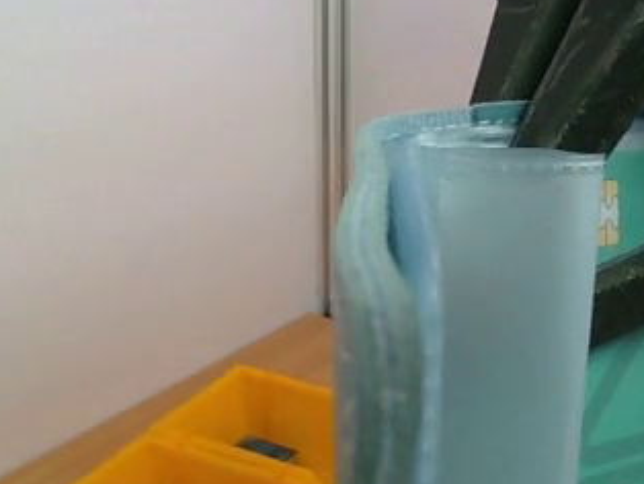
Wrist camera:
Does the card holder at [480, 382] or the surface at [7, 386] sit farther from the camera?
The surface at [7, 386].

What's the straight distance from the surface at [171, 327] over to the surface at [7, 386], in cm?
18.0 cm.

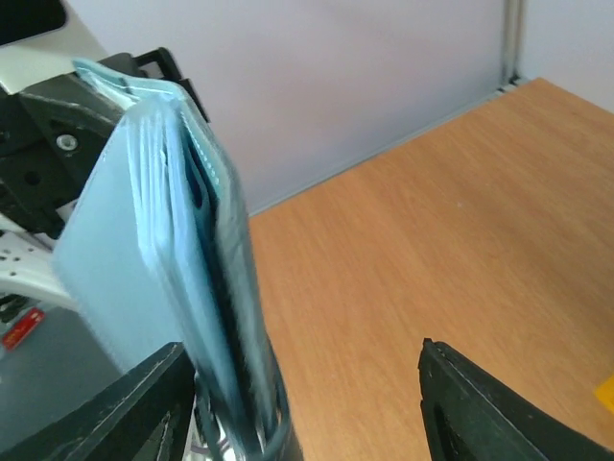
Does the surface at [455, 357] or the surface at [63, 333] sit farther from the camera?
The surface at [63, 333].

What's the straight distance from the surface at [167, 169] over to the surface at [322, 370], in cm?
48.6 cm.

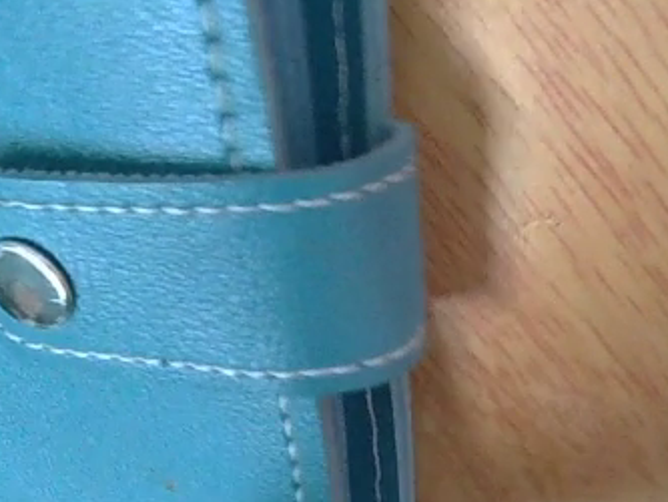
What's the straight distance from the metal snap at [29, 282] over to the surface at [434, 300], in cm?
4.1 cm.

